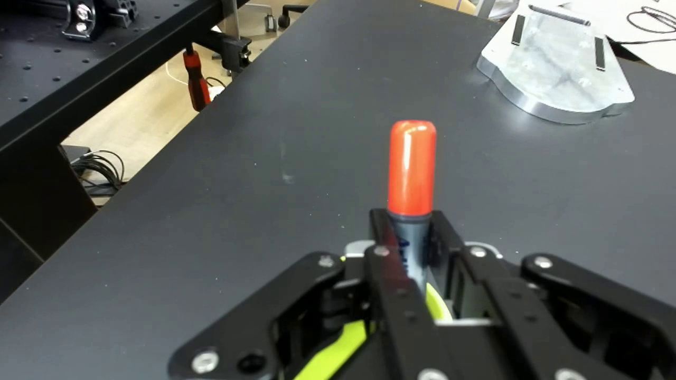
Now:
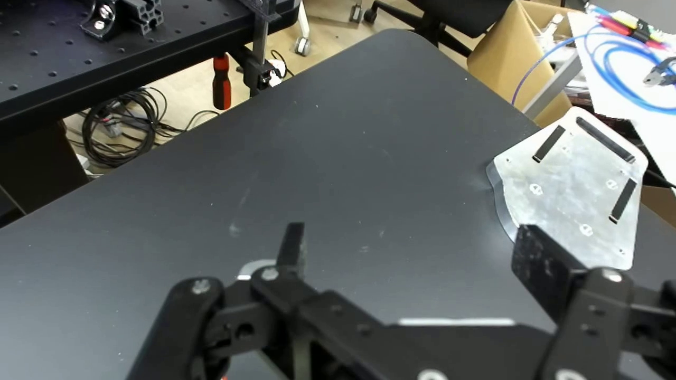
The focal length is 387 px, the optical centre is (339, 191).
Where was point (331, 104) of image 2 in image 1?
[317, 55]
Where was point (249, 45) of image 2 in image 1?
[218, 27]
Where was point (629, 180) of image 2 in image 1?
[596, 38]
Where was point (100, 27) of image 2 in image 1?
[82, 28]
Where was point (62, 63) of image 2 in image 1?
[60, 68]
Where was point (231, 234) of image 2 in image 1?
[286, 182]
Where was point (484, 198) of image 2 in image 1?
[487, 88]
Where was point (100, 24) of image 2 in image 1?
[82, 25]
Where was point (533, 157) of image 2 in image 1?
[512, 43]
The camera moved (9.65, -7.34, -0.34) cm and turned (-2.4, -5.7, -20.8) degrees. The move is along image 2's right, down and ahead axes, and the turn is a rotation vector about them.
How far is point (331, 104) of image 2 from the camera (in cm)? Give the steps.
Same point in image 1: (317, 55)
Lens distortion: small
Without the rotation = (317, 55) rotated by (2.4, 5.7, 20.8) degrees = (408, 44)
Shift in x = 408 − 331 = 77 px
Pixels from centre = 408 − 339 = 69 px
Depth = (focal length × move right − pixels from centre × move ahead) / shift = (387 × 9.65 − 69 × (-0.34)) / 77 = (3734.55 − (-23.46)) / 77 = 3758.01 / 77 = 48.8 cm
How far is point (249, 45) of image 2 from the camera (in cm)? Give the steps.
Same point in image 1: (218, 27)
Lens distortion: small
Without the rotation = (218, 27) rotated by (2.4, 5.7, 20.8) degrees = (325, -15)
Shift in x = 325 − 249 = 76 px
Pixels from centre = 325 − 339 = -14 px
Depth = (focal length × move right − pixels from centre × move ahead) / shift = (387 × 9.65 − (-14) × (-0.34)) / 76 = (3734.55 − 4.76) / 76 = 3729.79 / 76 = 49.1 cm
